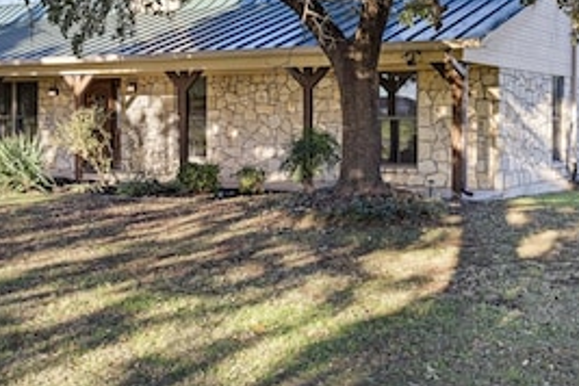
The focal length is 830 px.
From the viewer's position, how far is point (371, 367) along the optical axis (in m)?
4.99

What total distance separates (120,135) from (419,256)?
10.4 metres

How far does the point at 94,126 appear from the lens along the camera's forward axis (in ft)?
48.2

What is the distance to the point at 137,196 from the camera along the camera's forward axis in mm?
14047

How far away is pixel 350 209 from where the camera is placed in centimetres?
1047

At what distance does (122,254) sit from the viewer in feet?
28.3

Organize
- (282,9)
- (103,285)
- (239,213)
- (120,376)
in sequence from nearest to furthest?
(120,376)
(103,285)
(239,213)
(282,9)

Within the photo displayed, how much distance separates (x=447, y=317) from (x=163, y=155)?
11490mm

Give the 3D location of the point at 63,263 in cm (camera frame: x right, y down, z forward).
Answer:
(-217, 67, 811)

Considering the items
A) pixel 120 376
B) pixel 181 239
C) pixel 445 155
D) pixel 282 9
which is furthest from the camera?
pixel 282 9

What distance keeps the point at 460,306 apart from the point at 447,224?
3.93 m

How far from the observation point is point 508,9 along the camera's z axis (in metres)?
13.4

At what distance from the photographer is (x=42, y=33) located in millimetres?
20249

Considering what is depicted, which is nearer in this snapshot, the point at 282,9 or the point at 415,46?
the point at 415,46

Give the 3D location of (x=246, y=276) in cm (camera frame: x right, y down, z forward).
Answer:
(-39, 74, 757)

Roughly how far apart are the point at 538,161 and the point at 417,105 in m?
2.96

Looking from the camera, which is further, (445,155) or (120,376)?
(445,155)

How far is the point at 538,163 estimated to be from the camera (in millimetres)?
15361

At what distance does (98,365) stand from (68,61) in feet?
40.7

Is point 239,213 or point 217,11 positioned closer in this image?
point 239,213

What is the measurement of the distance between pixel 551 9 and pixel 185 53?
6.97 meters

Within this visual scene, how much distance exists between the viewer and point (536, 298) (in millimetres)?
6713

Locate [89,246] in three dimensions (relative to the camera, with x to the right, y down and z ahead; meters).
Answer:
(-2.16, 0.56, 9.12)
